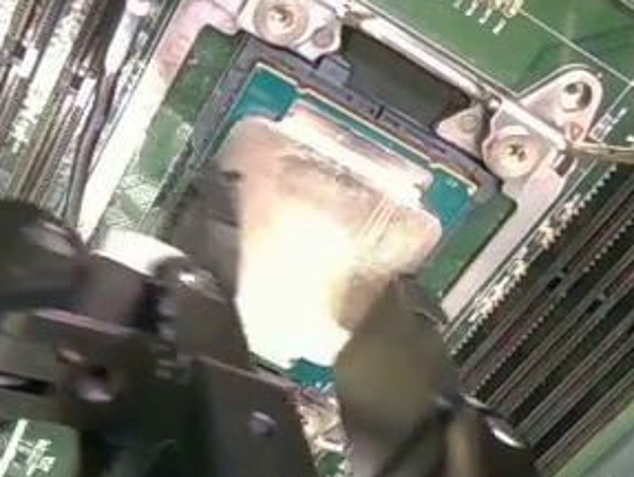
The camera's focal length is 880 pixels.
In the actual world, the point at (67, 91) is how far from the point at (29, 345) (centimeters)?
It's about 6.6 cm.

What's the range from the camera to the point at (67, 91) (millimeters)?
The point at (67, 91) sits about 150 mm away.

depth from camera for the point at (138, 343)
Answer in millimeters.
The point at (138, 343) sits about 100 mm away.

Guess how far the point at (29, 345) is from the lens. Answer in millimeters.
97 mm.

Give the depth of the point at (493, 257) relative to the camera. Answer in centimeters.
Approximately 17.0 cm.

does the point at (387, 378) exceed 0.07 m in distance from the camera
Yes.

